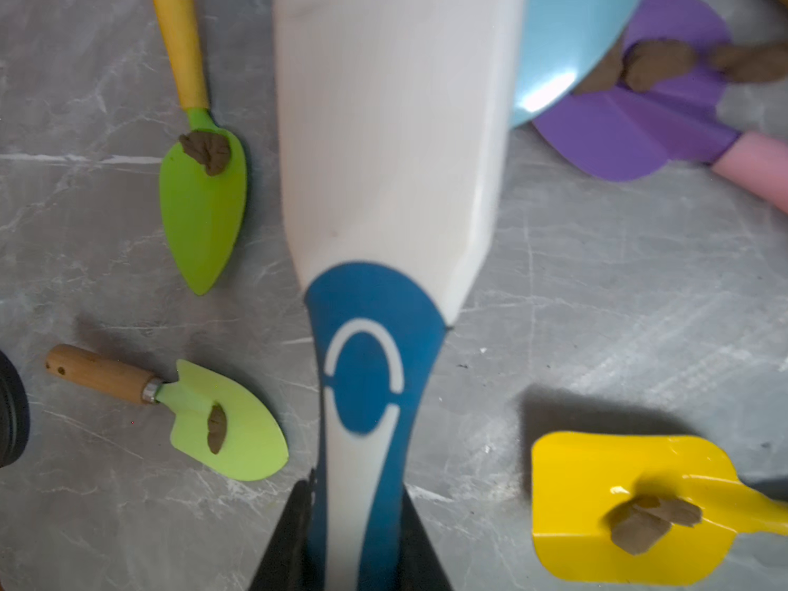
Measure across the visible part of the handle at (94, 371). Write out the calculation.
Physical size ≈ 8.4 cm
Opposite edges: (47, 356), (155, 392)
Apparent size = √((155 − 47)² + (392 − 356)²) = 114 px
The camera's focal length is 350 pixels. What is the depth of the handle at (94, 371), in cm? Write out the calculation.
Depth = focal length × physical size / apparent size = 350 × 8.4 / 114 = 25.8 cm
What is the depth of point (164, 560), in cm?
29.2
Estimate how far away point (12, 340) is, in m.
0.329
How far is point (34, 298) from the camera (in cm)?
31.3
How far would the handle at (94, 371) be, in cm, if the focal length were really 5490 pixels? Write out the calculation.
Depth = focal length × physical size / apparent size = 5490 × 8.4 / 114 = 404.5 cm
